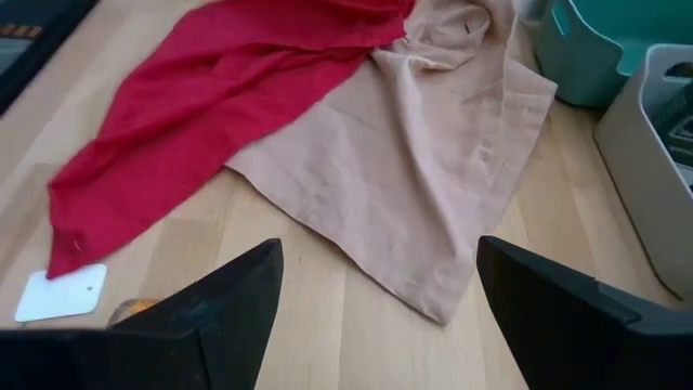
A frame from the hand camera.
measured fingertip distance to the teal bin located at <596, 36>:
308 millimetres
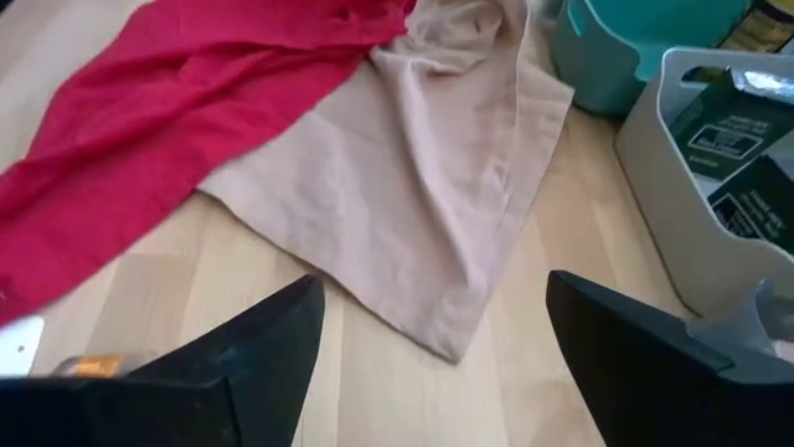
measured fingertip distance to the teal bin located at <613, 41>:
297 millimetres
